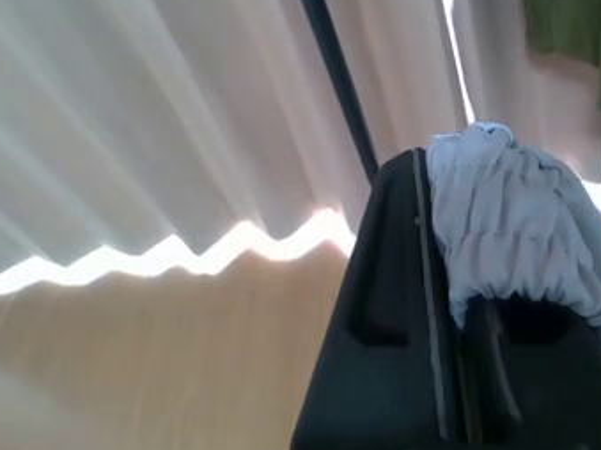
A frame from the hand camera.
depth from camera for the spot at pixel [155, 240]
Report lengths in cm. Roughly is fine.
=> Depth: 132 centimetres.
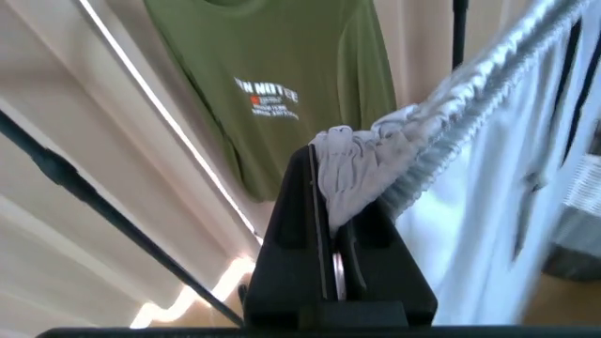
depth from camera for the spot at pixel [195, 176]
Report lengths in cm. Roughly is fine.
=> Depth: 83 centimetres.
